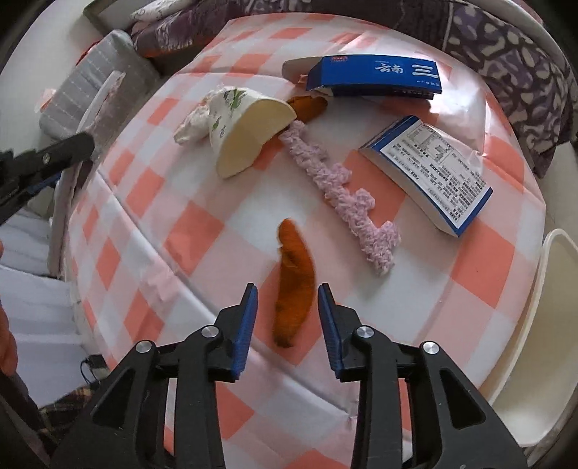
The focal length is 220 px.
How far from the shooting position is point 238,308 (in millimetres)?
96

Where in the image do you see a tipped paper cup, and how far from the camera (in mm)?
(246, 126), 157 mm

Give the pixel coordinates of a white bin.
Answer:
(535, 325)

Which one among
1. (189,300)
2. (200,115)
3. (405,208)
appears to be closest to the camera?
(405,208)

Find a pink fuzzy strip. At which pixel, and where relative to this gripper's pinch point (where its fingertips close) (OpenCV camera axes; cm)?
[340, 188], offset (3.6, -7.2, 2.8)

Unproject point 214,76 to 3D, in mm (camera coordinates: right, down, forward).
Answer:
(-115, -246, 264)

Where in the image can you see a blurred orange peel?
[293, 260]

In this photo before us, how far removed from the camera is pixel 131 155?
26.7cm

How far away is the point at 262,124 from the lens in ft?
0.528

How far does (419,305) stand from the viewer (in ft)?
0.422

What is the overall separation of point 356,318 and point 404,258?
0.076 metres

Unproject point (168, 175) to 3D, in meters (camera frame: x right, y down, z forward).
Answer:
(-0.139, -0.070, 0.224)

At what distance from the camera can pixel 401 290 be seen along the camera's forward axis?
13.5 centimetres

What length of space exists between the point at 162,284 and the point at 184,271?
0.103 feet

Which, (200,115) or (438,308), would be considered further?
(200,115)

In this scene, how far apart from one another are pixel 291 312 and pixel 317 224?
0.215 feet

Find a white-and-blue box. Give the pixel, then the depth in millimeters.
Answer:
(430, 170), 132 millimeters

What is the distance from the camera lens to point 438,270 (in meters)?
0.130

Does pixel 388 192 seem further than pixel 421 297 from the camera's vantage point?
Yes

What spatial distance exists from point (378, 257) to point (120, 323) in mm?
277

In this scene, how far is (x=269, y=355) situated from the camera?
146 millimetres

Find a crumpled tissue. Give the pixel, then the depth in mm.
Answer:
(192, 123), 203 mm

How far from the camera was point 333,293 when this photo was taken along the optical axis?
14.7 centimetres
